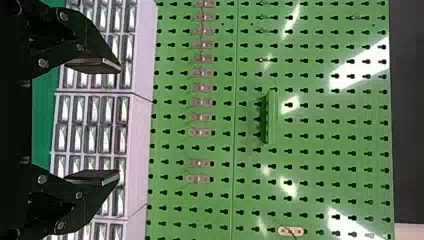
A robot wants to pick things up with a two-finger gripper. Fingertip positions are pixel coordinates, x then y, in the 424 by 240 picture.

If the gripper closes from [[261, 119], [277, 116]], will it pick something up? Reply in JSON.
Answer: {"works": true}

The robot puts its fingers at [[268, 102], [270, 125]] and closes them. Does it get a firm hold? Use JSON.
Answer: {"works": false, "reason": "too_narrow"}

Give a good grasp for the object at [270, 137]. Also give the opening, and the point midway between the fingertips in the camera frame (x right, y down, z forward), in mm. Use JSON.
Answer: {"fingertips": [[262, 117], [276, 118]], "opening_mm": 44, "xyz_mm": [171, -12, 655]}

